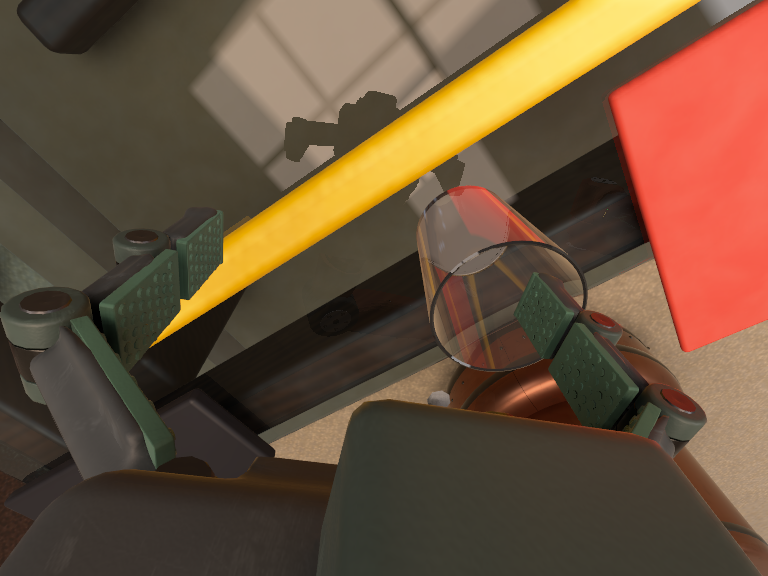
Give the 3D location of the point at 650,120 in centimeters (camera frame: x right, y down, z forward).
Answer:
(16.4, -10.3, 23.2)

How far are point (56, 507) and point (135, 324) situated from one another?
0.239 ft

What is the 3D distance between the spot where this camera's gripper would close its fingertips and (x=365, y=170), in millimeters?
79

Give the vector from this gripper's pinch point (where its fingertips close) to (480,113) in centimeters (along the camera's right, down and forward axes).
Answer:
(5.5, -8.7, 3.7)

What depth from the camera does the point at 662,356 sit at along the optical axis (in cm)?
95.3

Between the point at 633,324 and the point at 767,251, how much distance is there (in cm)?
70.1

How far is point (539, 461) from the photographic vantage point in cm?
3.1

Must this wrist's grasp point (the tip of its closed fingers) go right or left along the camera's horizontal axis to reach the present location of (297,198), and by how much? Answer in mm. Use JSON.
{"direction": "left", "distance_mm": 52}

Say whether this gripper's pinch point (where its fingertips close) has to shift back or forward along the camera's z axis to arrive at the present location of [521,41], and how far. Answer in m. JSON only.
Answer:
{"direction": "forward", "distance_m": 0.025}

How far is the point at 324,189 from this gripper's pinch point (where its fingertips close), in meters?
0.083

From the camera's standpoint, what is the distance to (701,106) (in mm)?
229

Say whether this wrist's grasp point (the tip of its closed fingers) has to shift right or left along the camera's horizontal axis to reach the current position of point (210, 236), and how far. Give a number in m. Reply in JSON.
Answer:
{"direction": "left", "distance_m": 0.066}

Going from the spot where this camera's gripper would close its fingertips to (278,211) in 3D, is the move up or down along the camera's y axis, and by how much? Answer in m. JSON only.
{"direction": "up", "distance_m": 0.038}

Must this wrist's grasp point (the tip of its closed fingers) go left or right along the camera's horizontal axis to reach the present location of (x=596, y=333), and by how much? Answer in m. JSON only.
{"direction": "right", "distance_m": 0.078}

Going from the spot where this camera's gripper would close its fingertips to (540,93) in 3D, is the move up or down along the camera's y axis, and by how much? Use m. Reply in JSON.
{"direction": "up", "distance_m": 0.096}

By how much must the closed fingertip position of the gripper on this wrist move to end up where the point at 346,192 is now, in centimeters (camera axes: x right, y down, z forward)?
(-2.1, -4.8, 5.7)

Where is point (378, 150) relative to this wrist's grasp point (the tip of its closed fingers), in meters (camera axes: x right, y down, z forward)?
(-0.002, -0.070, 0.047)

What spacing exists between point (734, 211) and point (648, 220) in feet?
0.191

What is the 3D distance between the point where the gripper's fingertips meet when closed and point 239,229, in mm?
126

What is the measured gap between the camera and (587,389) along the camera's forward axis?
0.128 metres
